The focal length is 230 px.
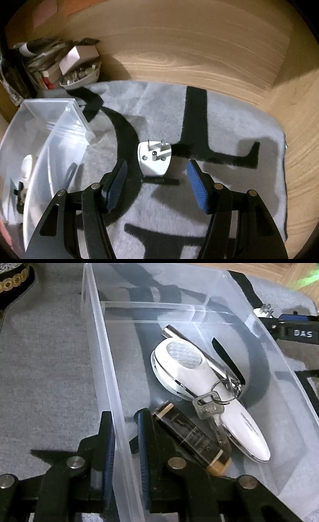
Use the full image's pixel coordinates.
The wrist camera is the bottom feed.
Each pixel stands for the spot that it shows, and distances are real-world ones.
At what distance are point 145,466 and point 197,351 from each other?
141 millimetres

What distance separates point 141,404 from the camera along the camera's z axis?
0.203m

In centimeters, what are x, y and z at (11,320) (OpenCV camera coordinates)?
(-15.0, -7.0, 19.1)

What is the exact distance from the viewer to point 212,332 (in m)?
0.278

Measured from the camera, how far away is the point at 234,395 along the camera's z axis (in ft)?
0.664

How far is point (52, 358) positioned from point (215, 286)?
202 mm

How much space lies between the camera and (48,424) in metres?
0.168

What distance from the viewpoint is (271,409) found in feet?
0.710

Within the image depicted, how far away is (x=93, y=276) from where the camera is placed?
0.541ft

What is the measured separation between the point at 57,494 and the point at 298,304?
0.536 m

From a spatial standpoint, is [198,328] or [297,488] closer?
[297,488]

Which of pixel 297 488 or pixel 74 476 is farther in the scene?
pixel 297 488

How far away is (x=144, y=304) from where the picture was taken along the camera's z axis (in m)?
0.250

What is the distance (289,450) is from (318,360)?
24.5 cm

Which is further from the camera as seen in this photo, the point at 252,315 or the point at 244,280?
the point at 244,280

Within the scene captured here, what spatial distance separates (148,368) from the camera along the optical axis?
0.741 ft

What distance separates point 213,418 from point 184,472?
124 mm

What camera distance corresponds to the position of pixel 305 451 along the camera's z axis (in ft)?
0.580

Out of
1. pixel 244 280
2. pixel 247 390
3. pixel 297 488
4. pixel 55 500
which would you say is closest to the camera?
pixel 55 500

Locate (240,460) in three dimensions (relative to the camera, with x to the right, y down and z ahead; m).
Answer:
(0.076, 0.065, 0.201)

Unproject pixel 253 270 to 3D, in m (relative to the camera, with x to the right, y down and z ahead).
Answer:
(0.235, -0.278, 0.458)

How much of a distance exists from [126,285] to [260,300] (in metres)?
0.297

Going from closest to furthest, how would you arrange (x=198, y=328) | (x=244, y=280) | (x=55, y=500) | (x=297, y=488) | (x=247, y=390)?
(x=55, y=500) → (x=297, y=488) → (x=247, y=390) → (x=198, y=328) → (x=244, y=280)
